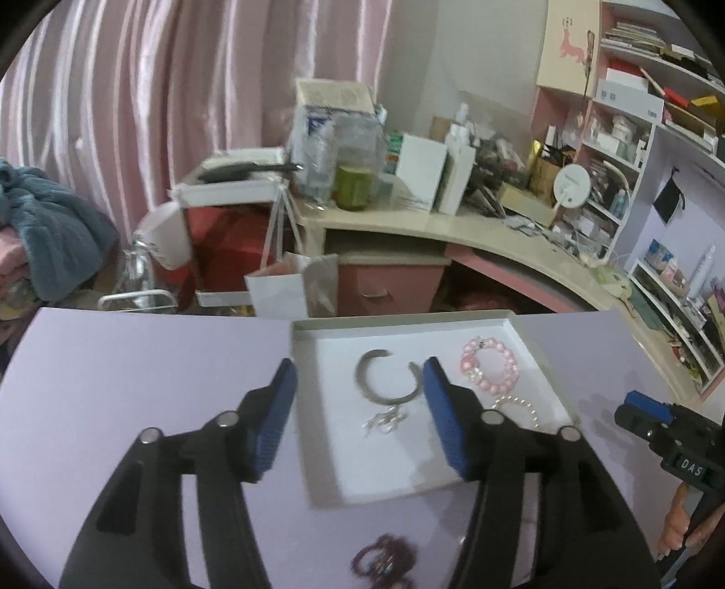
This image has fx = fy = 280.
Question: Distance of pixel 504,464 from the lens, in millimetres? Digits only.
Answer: 56

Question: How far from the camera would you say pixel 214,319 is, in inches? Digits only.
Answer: 11.8

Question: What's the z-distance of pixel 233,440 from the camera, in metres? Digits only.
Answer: 0.067

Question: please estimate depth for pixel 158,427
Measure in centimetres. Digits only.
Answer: 18.5

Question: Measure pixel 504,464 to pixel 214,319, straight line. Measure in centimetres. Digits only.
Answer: 32.4

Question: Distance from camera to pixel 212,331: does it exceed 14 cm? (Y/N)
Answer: Y

